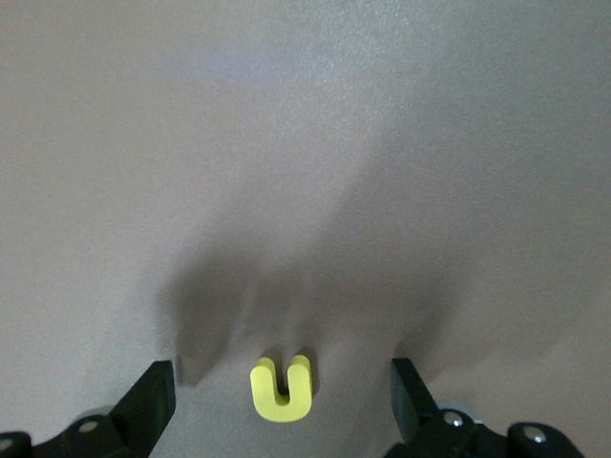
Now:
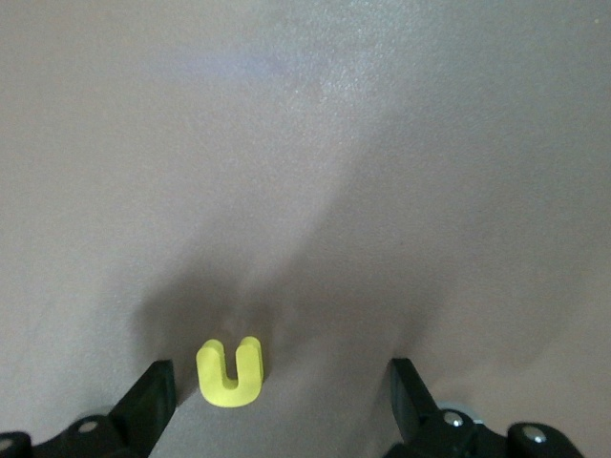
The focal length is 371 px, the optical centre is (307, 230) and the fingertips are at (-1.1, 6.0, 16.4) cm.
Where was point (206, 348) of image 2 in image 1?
[259, 367]
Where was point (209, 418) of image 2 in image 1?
[262, 431]
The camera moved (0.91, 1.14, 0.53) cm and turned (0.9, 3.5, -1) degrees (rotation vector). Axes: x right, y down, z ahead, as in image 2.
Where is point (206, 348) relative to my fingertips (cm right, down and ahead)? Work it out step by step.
Match in image 1: (259, 367)
Lens distortion: small
Corrected for the turn = (259, 367) rotated by (-0.9, -3.5, 1) degrees = (233, 374)
Parallax in x = 233 - 206 = 27 px
Pixels from centre = 233 - 307 = -74 px
Depth = (focal length · move right - pixels from centre · move ahead) / parallax = (371 · 0.91 - (-74) · 0.53) / 27 = (337.61 - (-39.22)) / 27 = 376.83 / 27 = 14.0 cm
Right of the camera = (x - centre x) · depth / focal length = (206 - 307) · 14.0 / 371 = -3.8 cm
Down from the camera = (y - centre y) · depth / focal length = (348 - 230) · 14.0 / 371 = 4.5 cm
From the fingertips = (right, down, depth) - fingertips = (-3.8, 4.5, 14.0) - (-1.1, 6.0, 16.4) = (-2.7, -1.5, -2.4) cm
If I closed now, would that point be between the fingertips? maybe
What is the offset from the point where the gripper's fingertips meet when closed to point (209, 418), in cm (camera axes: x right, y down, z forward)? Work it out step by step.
Match in image 1: (262, 431)
Lens distortion: small
Corrected for the turn = (262, 431) rotated by (-0.9, -3.5, 1) degrees = (235, 440)
Parallax in x = 235 - 209 = 26 px
Pixels from centre = 235 - 307 = -72 px
Depth = (focal length · move right - pixels from centre · move ahead) / parallax = (371 · 0.91 - (-72) · 0.53) / 26 = (337.61 - (-38.16)) / 26 = 375.77 / 26 = 14.5 cm
Right of the camera = (x - centre x) · depth / focal length = (209 - 307) · 14.5 / 371 = -3.8 cm
Down from the camera = (y - centre y) · depth / focal length = (418 - 230) · 14.5 / 371 = 7.3 cm
From the fingertips = (right, down, depth) - fingertips = (-3.8, 7.3, 14.5) - (-1.1, 6.0, 16.4) = (-2.7, 1.3, -1.9) cm
If I closed now, would that point be between the fingertips? maybe
